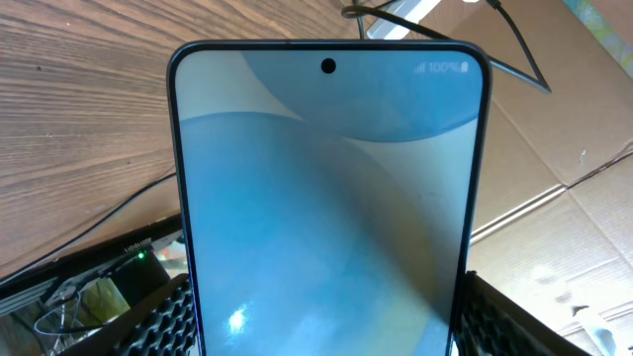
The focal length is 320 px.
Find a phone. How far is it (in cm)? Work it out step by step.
Position in the image: (328, 129)
Endpoints: (181, 198), (474, 198)
Apparent span = 474 − 181 = 293 px
True span ≈ 7.4 cm
Distance = focal length × true span ÷ apparent span = 320 × 7.4 ÷ 293 = 8.1 cm
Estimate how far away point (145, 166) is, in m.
0.320
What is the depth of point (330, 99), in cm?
7.4
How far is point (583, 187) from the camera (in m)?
0.723
